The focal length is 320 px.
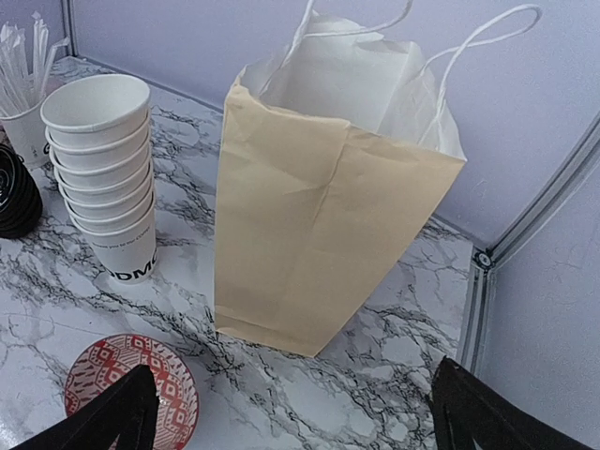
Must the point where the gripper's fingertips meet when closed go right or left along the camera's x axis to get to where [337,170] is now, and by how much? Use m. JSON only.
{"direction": "right", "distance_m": 0.019}

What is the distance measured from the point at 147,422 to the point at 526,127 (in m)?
0.529

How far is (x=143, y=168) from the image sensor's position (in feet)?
0.776

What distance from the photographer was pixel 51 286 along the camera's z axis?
304mm

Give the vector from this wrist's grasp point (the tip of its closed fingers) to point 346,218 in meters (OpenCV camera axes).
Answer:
(0.026, -0.054, 0.069)

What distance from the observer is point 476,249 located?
0.509 metres

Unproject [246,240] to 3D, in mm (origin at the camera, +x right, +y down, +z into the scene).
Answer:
(-28, 11, 191)

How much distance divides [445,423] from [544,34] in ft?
1.540

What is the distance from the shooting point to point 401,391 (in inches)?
12.41

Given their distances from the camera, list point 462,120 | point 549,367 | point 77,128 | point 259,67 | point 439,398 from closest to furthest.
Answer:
point 439,398 → point 259,67 → point 77,128 → point 549,367 → point 462,120

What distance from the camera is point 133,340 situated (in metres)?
0.245

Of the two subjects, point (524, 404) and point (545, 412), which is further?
point (524, 404)

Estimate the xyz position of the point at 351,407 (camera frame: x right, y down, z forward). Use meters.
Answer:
(0.061, 0.192, 0.296)

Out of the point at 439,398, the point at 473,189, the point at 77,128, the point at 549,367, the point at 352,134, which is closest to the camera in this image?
the point at 439,398

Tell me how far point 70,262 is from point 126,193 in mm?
184

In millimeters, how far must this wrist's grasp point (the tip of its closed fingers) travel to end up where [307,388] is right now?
240

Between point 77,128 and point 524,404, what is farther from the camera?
point 524,404

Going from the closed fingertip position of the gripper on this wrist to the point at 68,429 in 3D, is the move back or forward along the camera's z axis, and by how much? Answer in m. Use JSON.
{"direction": "back", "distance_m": 0.041}

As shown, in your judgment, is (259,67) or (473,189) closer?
(259,67)

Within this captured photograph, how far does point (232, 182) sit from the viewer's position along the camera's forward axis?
16.2 cm

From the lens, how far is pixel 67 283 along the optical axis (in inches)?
12.31

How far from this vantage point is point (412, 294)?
15.99 inches

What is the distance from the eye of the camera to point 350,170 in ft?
0.457

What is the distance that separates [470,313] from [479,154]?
0.798 feet

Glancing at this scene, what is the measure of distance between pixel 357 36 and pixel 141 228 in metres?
0.263

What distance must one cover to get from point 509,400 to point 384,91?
380 mm

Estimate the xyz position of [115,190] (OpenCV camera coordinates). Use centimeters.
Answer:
(-13.7, -2.5, 22.5)
